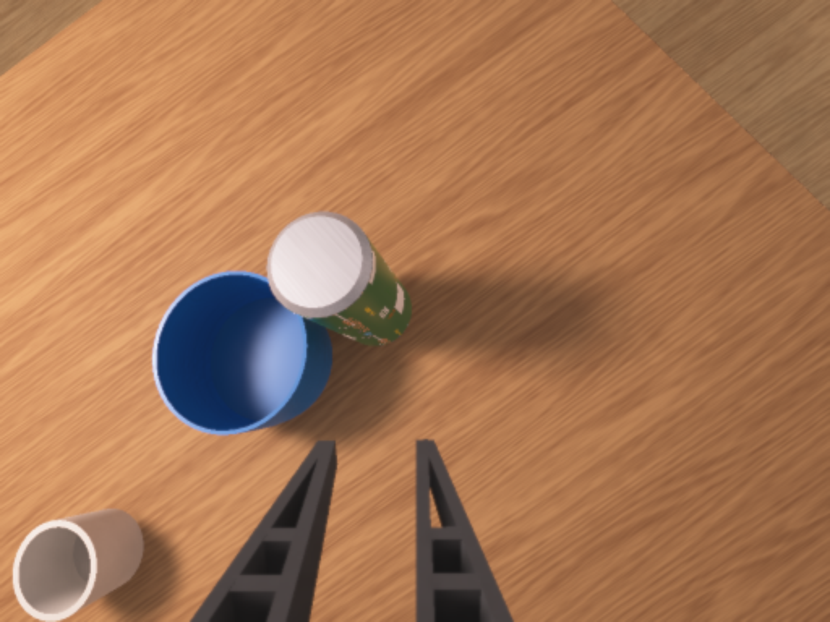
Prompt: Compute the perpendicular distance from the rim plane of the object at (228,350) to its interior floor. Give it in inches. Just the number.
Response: 2.3

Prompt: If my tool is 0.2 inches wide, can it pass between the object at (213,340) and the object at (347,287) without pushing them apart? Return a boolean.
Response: True

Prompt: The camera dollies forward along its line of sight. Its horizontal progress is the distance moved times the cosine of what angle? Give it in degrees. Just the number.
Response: 77

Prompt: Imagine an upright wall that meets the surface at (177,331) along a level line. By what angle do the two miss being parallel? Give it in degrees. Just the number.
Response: 1

